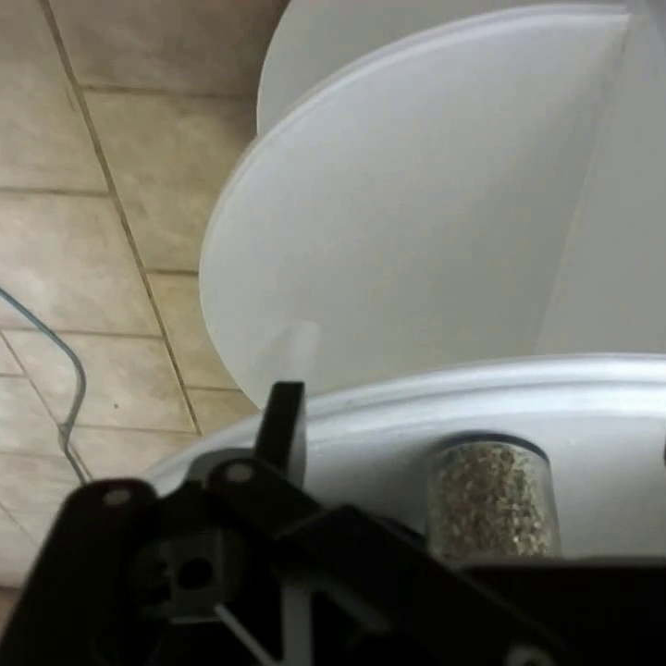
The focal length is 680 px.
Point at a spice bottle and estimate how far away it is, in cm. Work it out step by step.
Location: (498, 505)
Endpoints: (427, 505), (552, 495)
Span in pixels = √((552 − 427)² + (505 − 495)²) = 125 px
Physical span ≈ 4.3 cm
Distance = focal length × physical span ÷ span in pixels = 680 × 4.3 ÷ 125 = 23.4 cm
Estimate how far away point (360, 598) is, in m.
0.081
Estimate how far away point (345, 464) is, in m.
0.258
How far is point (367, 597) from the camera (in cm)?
8.1
